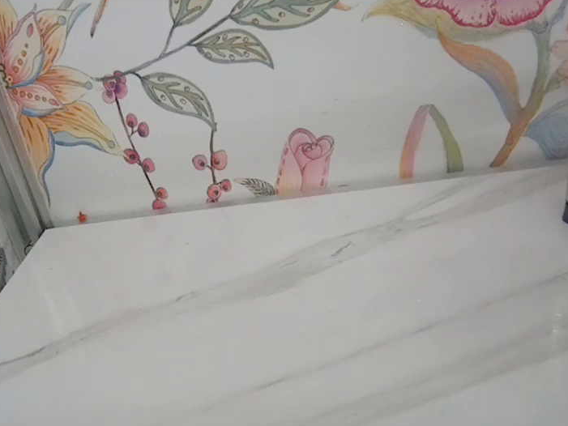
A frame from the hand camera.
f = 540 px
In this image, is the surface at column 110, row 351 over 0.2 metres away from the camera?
yes
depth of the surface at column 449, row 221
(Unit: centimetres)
41.1
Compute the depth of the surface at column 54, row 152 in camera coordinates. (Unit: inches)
20.0
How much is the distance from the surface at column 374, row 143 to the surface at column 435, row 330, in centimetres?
22.1
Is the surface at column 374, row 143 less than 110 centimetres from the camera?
yes
